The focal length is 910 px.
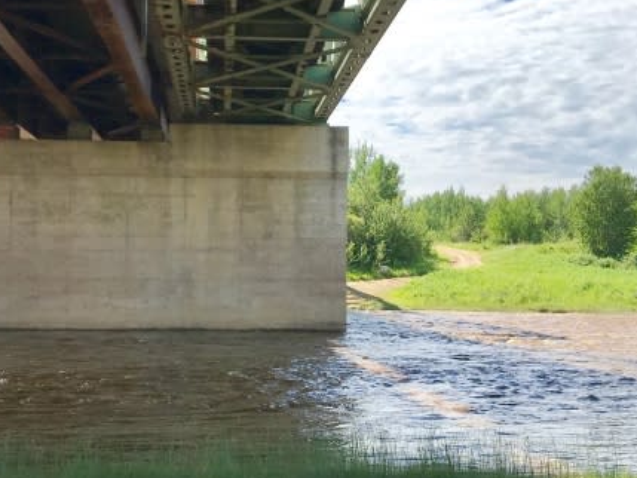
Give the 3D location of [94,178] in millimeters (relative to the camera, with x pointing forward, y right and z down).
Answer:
(25864, -6436, -1726)

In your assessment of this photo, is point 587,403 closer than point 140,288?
Yes

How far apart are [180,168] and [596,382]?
13792 millimetres

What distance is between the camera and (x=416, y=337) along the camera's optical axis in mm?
26444

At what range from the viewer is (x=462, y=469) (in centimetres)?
716

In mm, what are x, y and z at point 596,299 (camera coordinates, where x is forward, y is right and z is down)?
(49277, 15001, 3251)

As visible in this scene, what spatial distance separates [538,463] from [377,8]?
874 centimetres

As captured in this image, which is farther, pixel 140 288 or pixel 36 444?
pixel 140 288

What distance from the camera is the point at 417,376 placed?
17235 mm

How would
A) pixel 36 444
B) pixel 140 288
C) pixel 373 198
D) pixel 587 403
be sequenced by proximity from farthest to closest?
pixel 373 198
pixel 140 288
pixel 587 403
pixel 36 444

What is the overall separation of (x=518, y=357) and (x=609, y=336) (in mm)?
8530

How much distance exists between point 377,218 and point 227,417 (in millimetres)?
53319

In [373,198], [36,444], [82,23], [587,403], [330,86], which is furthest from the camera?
[373,198]

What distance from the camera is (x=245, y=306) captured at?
1017 inches

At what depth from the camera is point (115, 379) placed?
15.6m

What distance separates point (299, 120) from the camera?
1026 inches

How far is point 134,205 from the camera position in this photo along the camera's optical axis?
25.9m

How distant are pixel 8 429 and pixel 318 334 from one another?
15180 mm

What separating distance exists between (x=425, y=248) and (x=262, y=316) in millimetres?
44184

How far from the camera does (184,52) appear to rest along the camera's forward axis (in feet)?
57.6

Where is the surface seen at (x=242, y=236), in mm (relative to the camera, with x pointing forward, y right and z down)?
(26023, -2184, -65)

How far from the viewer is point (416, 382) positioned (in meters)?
16.3

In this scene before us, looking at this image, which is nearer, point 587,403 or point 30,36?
point 587,403
